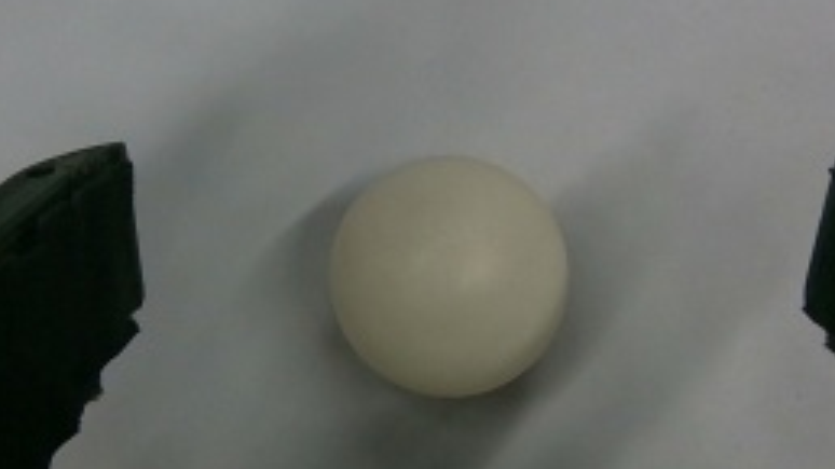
width of the ball in scene - 3.9 centimetres
